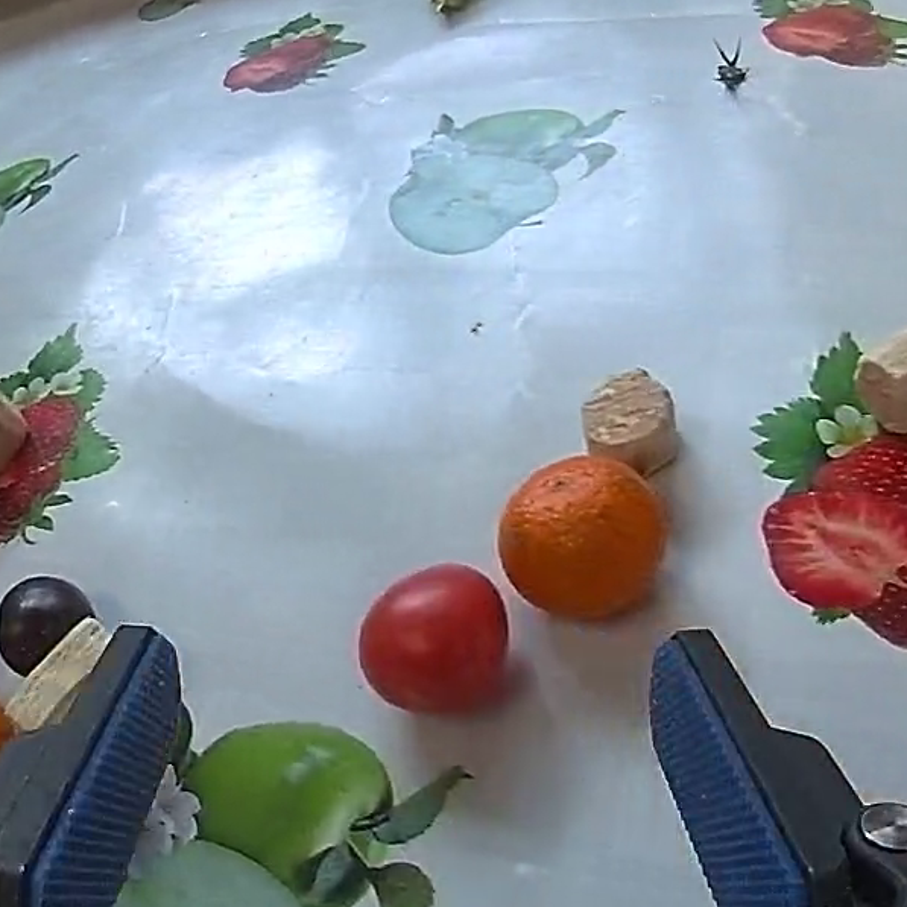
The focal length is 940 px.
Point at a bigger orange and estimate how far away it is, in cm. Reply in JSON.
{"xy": [582, 532], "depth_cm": 19.1}
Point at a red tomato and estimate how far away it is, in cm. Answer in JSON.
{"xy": [439, 634], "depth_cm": 18.8}
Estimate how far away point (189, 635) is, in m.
0.233
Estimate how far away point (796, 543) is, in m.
0.206
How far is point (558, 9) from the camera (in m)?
0.423
